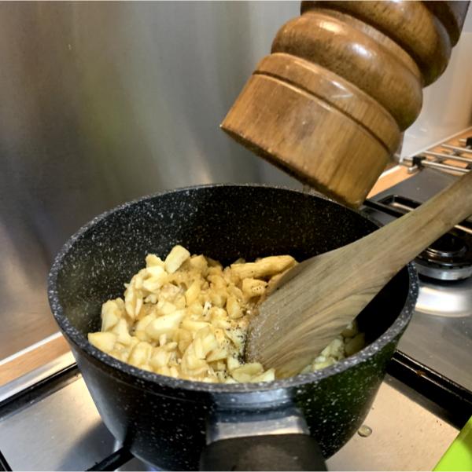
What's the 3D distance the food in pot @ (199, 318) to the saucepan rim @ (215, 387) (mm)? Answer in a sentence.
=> The distance of the food in pot @ (199, 318) from the saucepan rim @ (215, 387) is about 135 millimeters.
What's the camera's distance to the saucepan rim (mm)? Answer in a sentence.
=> Seen from the camera, the saucepan rim lies at a depth of 325 millimeters.
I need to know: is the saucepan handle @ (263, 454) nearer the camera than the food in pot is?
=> yes
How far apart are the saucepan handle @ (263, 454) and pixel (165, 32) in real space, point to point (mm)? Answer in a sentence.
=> The distance from the saucepan handle @ (263, 454) to pixel (165, 32) is 309 millimeters.
